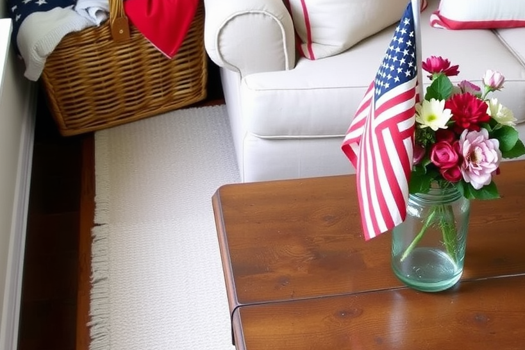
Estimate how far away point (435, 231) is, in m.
1.356
